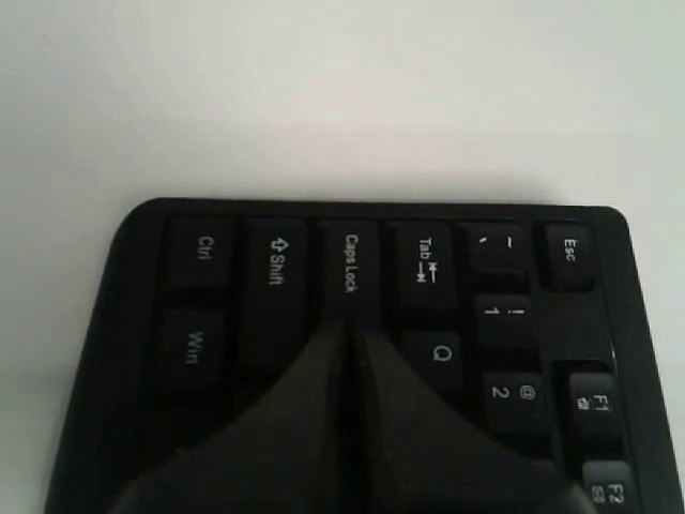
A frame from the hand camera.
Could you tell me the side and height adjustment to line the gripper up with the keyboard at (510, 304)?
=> right: 4.0 centimeters; up: 1.2 centimeters
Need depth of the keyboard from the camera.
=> about 13.0 centimeters
